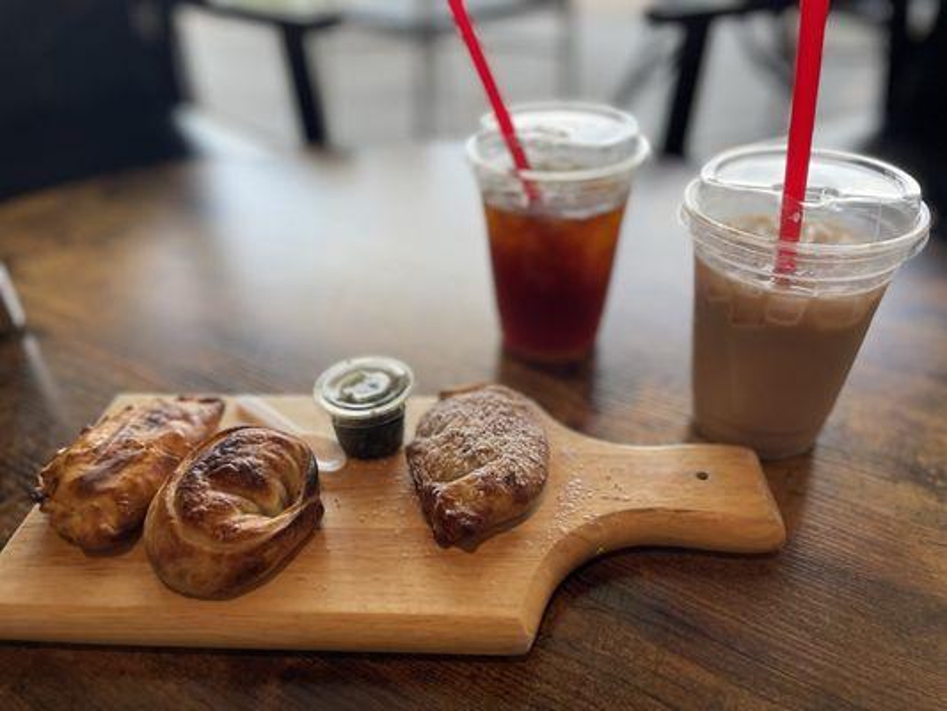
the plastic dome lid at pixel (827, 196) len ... 100mm
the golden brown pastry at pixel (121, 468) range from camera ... 409mm
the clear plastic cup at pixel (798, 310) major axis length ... 123mm
